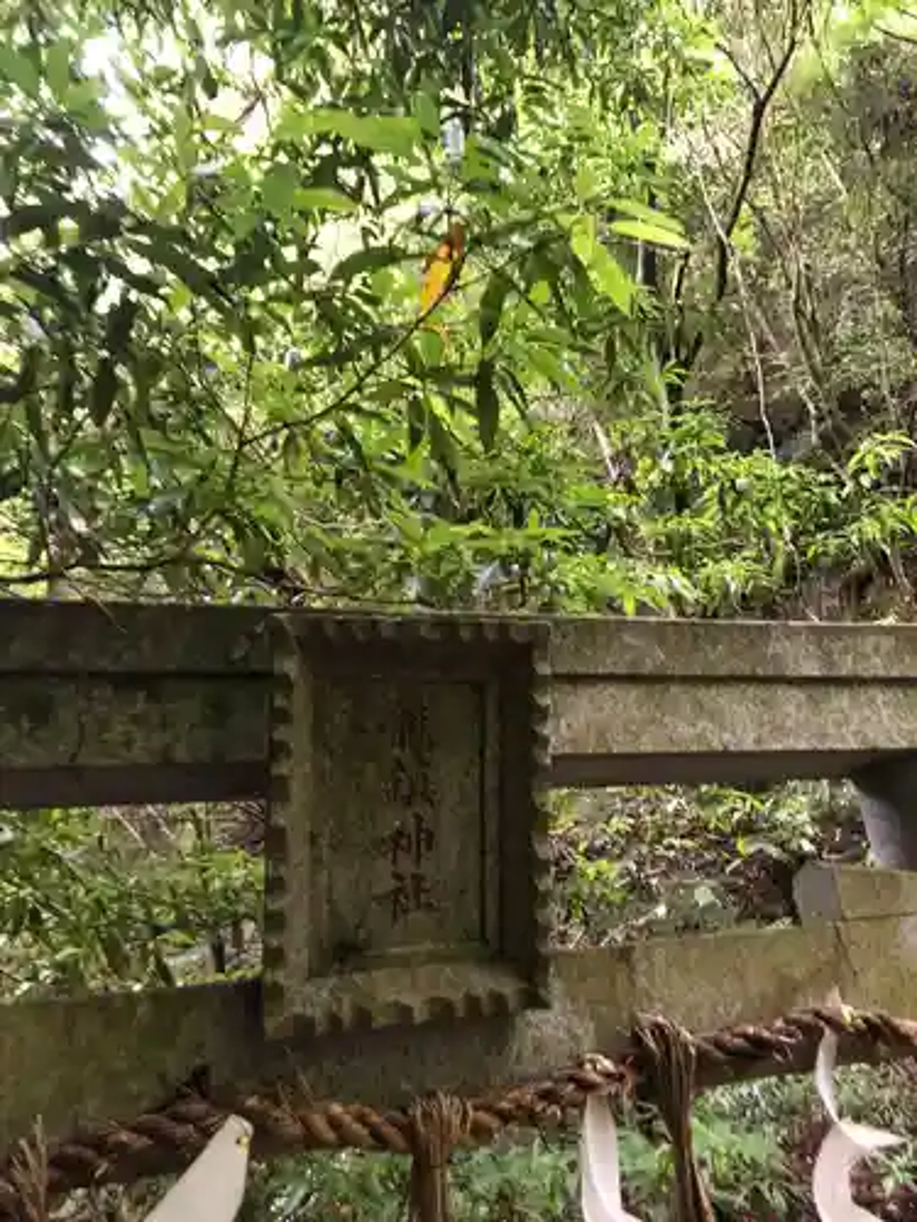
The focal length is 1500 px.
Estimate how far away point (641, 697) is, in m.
1.919
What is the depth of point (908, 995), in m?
2.017
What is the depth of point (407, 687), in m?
1.747
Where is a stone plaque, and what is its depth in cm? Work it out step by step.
Position in the image: (407, 819)
Endpoints: (382, 1025), (421, 619)
Span in pixels = √((421 − 382)² + (1025 − 619)²) = 408 px
Real span ≈ 46.4 cm
Depth = focal length × real span / span in pixels = 1500 × 46.4 / 408 = 170.6 cm
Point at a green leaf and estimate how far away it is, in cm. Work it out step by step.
Position in the image: (355, 128)
Endpoints: (279, 120), (421, 135)
Span in pixels = √((421 − 279)² + (135 − 120)²) = 143 px
Real span ≈ 13.1 cm
Depth = focal length × real span / span in pixels = 1500 × 13.1 / 143 = 137.4 cm
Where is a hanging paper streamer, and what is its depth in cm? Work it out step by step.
Position in the image: (842, 1147)
Endpoints: (832, 1032), (847, 1220)
Span in pixels = √((847 − 832)² + (1220 − 1032)²) = 189 px
Real span ≈ 22.5 cm
Depth = focal length × real span / span in pixels = 1500 × 22.5 / 189 = 178.6 cm
